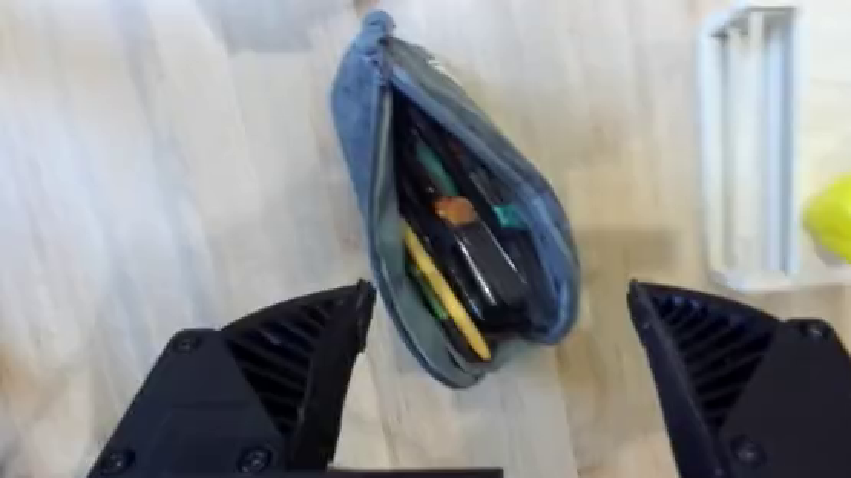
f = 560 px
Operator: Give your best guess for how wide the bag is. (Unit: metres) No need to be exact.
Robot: 0.09
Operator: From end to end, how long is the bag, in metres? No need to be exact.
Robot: 0.23
